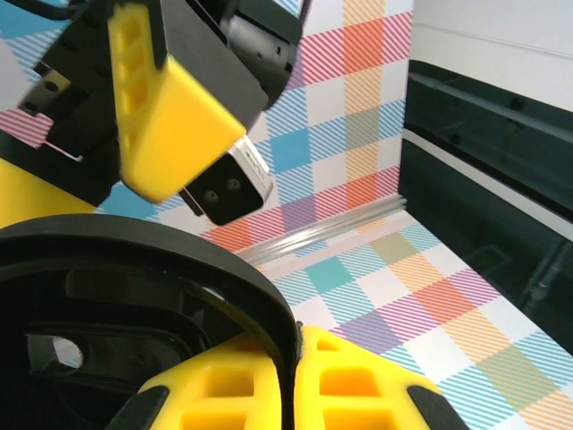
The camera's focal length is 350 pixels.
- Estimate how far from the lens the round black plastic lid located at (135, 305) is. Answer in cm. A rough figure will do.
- ~8 cm
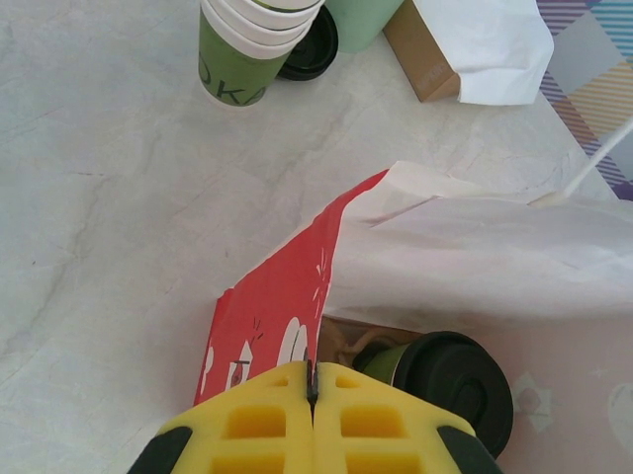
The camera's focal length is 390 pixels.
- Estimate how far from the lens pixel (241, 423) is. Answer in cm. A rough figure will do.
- ~7 cm
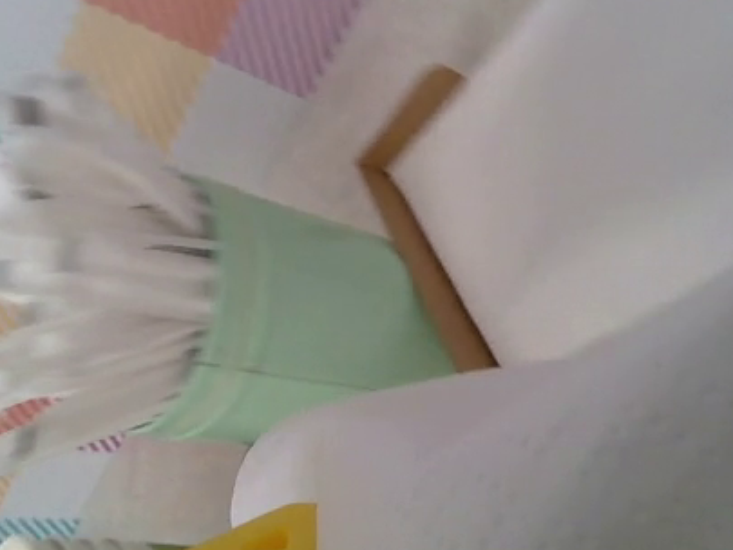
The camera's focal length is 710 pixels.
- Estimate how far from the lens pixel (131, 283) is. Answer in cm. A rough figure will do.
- ~21 cm
